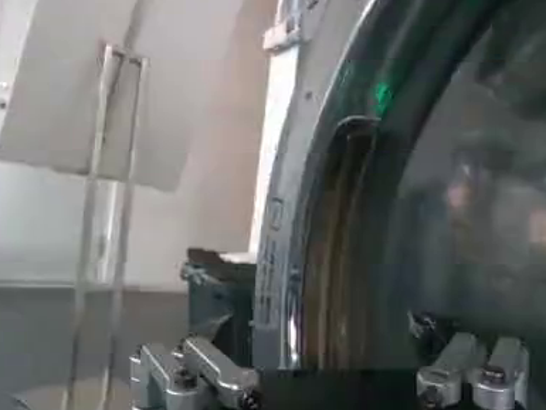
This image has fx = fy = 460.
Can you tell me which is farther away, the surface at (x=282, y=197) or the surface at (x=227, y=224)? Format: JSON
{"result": "surface at (x=227, y=224)"}

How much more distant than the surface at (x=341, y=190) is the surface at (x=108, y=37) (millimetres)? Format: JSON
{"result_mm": 954}

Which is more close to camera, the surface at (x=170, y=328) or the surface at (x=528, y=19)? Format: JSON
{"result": "surface at (x=528, y=19)"}

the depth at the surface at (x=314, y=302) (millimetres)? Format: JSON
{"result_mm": 284}

